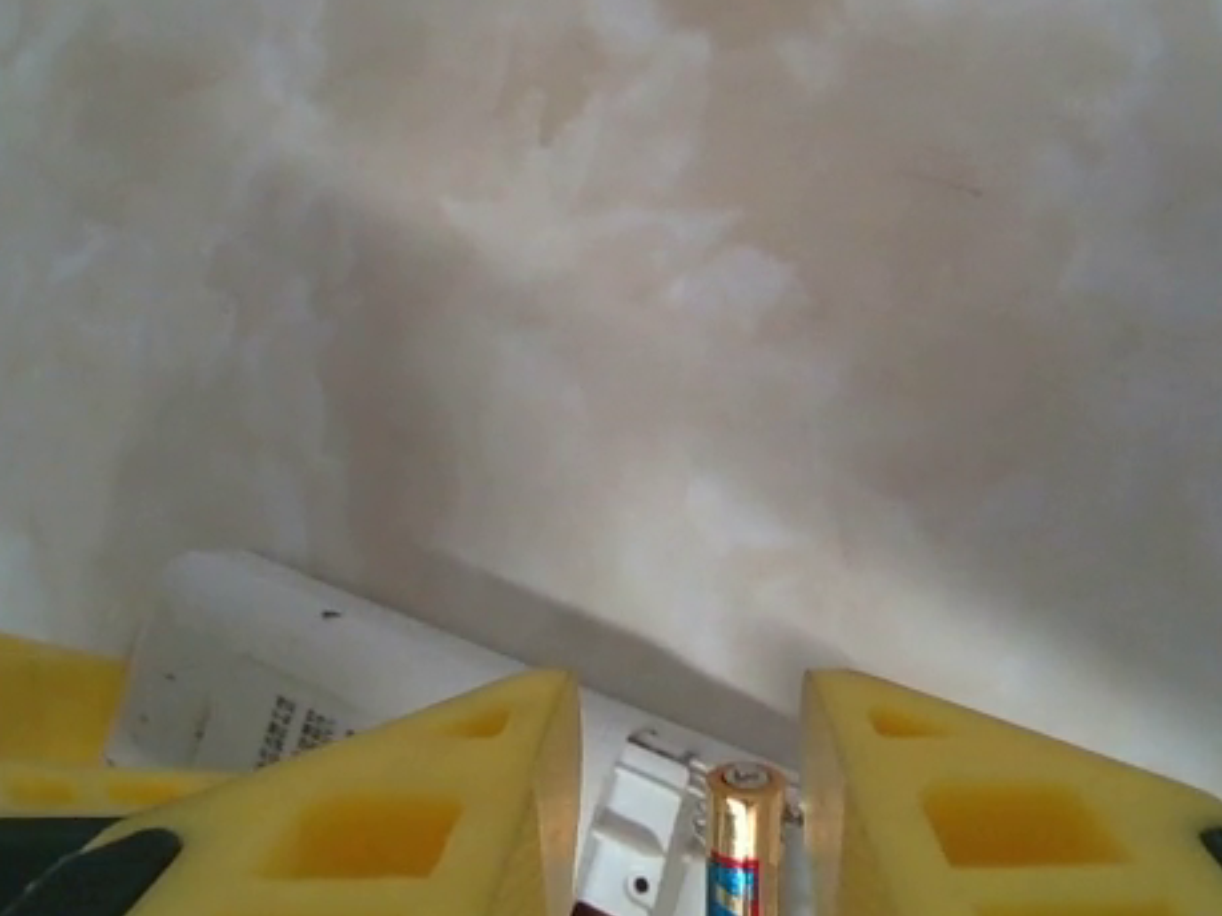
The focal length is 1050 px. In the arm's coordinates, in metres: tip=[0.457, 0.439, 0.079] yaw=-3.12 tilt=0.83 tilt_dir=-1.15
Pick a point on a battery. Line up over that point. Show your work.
Battery: pixel (746, 792)
Spot straight below the gripper: (860, 690)
Offset right in the image ≈ -0.010 m
Offset up in the image ≈ -0.012 m
Image right, in the arm's axes = (cos(yaw), sin(yaw)) = (cos(-3.12), sin(-3.12)) = (-1.000, -0.022)
Image up, in the arm's axes = (-sin(yaw), cos(yaw)) = (0.022, -1.000)
Move = offset right × image right + offset up × image up = -0.010 × (-1.000, -0.022) + (-0.012) × (0.022, -1.000) = (0.010, 0.012) m
New position = tip + move = (0.457, 0.439) + (0.010, 0.012) = (0.467, 0.451) m
Distance to move = √(0.010² + 0.012²) = 0.016 m
Lined up to begin with (within 0.02 m)? 0.016 < 0.02, so yes
